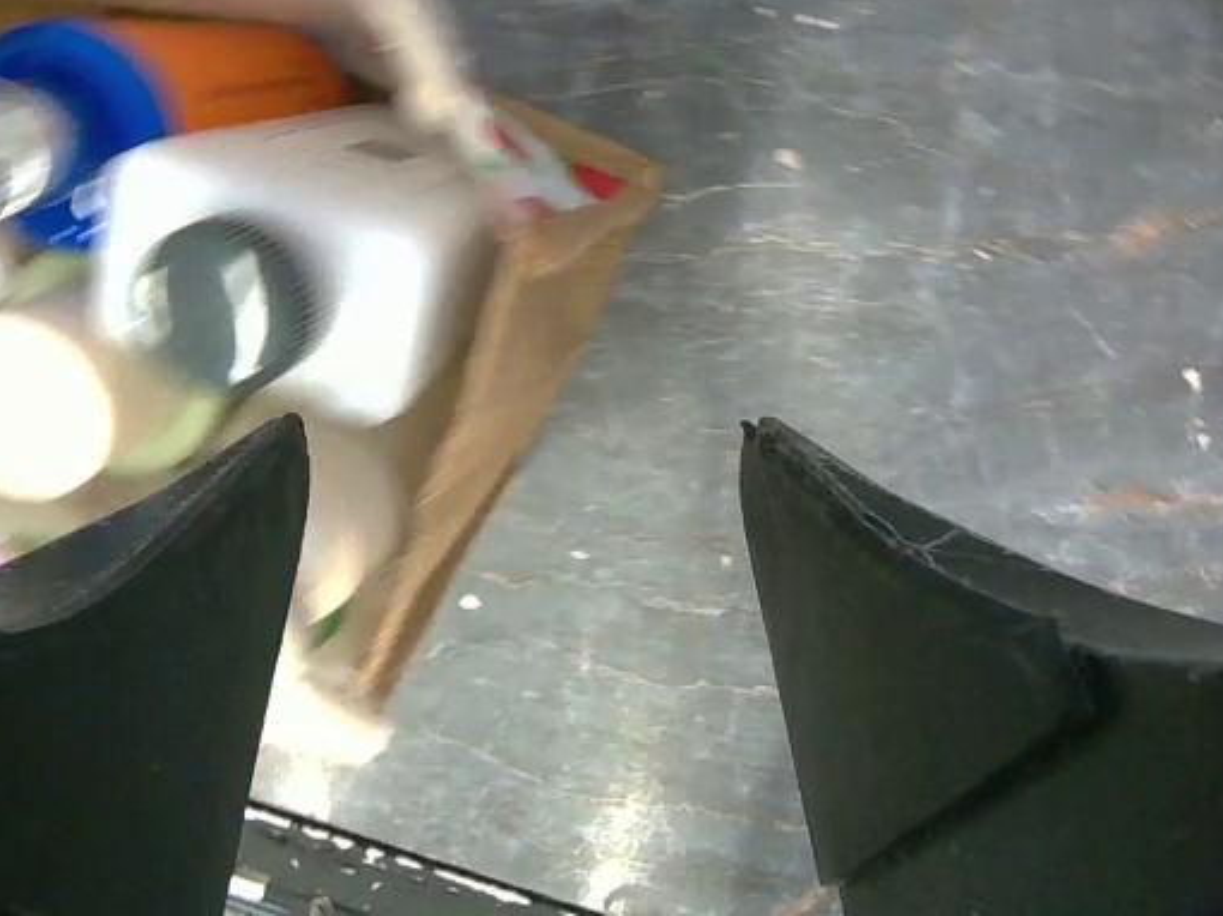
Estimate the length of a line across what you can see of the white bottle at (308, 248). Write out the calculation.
Physical size ≈ 8.3 cm
Opposite edges: (108, 189), (478, 299)
Size in pixels = √((478 − 108)² + (299 − 189)²) = 386 px
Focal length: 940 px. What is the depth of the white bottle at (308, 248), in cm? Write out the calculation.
Depth = focal length × physical size / size in pixels = 940 × 8.3 / 386 = 20.2 cm
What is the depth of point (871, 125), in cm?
31.9
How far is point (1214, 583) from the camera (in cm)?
34.4
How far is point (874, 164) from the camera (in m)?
0.322
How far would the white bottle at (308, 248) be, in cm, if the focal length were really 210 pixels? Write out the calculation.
Depth = focal length × physical size / size in pixels = 210 × 8.3 / 386 = 4.5 cm
